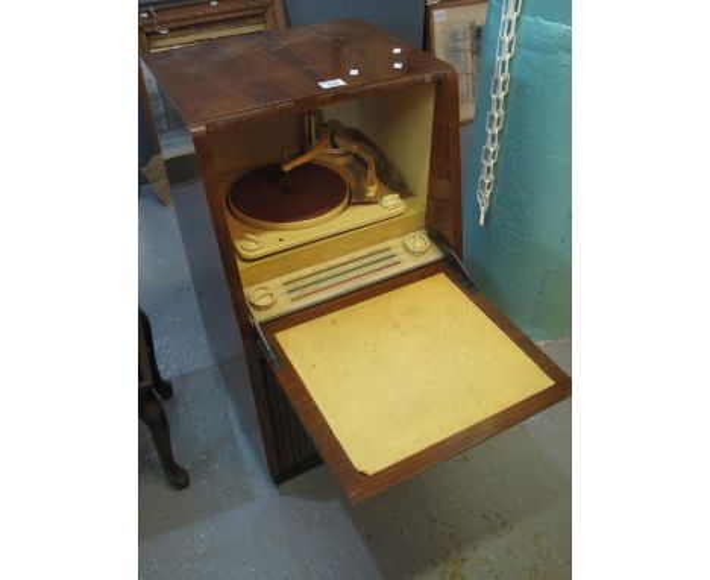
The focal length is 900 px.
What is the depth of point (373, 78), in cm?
155.4
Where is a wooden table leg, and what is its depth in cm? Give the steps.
Pixel: (161, 438)
Edges: (143, 390), (181, 488)
Size in the image = sqrt((181 - 143)^2 + (488 - 390)^2) = 105 px
Real size ≈ 22.6 cm
Distance from the camera = focal length * real size / size in the image = 900 * 22.6 / 105 = 193.7 cm
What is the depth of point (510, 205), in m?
2.14
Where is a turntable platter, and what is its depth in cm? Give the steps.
Pixel: (289, 199)
Edges: (228, 201), (348, 193)
Size in the image = sqrt((348 - 228)^2 + (201 - 193)^2) = 120 px
Real size ≈ 23.9 cm
Distance from the camera = focal length * real size / size in the image = 900 * 23.9 / 120 = 179.2 cm
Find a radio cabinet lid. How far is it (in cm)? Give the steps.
Pixel: (407, 377)
Edges: (282, 386), (556, 365)
Size in the image = sqrt((556 - 282)^2 + (386 - 365)^2) = 275 px
Real size ≈ 46.8 cm
Distance from the camera = focal length * real size / size in the image = 900 * 46.8 / 275 = 153.2 cm
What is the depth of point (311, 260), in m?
1.74
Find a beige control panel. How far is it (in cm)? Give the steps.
Pixel: (340, 275)
Edges: (249, 305), (434, 243)
Size in the image = sqrt((434 - 249)^2 + (305 - 243)^2) = 195 px
Real size ≈ 37.3 cm
Distance from the camera = focal length * real size / size in the image = 900 * 37.3 / 195 = 172.2 cm
